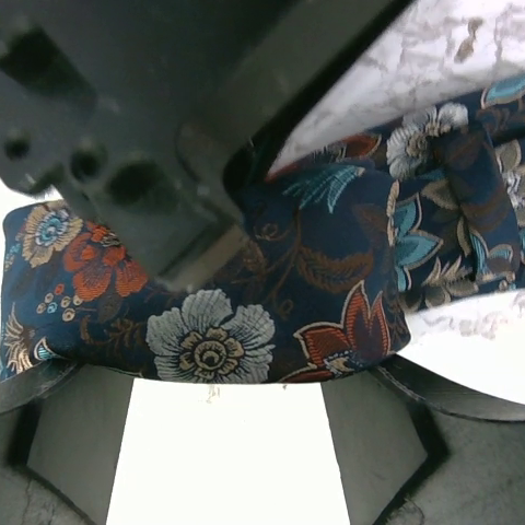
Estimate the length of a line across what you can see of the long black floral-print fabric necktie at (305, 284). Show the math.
Real size ≈ 5.0 cm
Endpoints: (275, 172), (331, 379)
Size in pixels = sqrt((331 - 275)^2 + (379 - 172)^2) = 214 px
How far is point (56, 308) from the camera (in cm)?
10.2
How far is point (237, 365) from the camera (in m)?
0.10
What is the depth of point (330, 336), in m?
0.09
